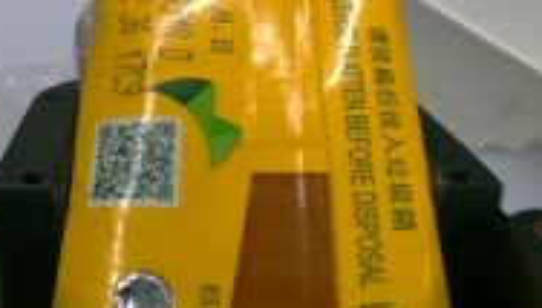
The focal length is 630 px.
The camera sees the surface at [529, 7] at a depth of 16.2 inches.
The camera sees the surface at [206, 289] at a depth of 2.8 inches.
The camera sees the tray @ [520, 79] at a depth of 11.1 inches.
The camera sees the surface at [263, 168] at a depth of 3.0 inches.
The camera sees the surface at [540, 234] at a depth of 3.0 inches.
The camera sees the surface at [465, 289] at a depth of 3.3 inches.
